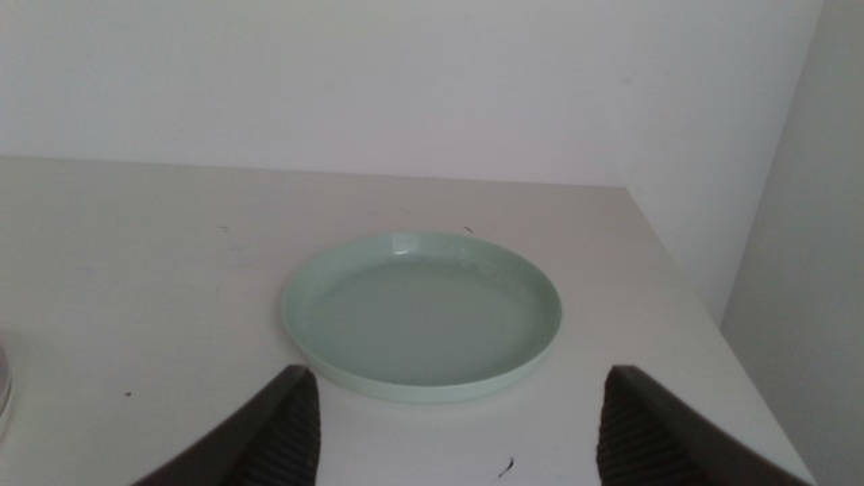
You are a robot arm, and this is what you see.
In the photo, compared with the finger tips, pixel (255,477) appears lower.
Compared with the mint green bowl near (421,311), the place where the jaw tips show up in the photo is lower.
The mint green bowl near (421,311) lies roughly 0.311 meters from the fingertips.
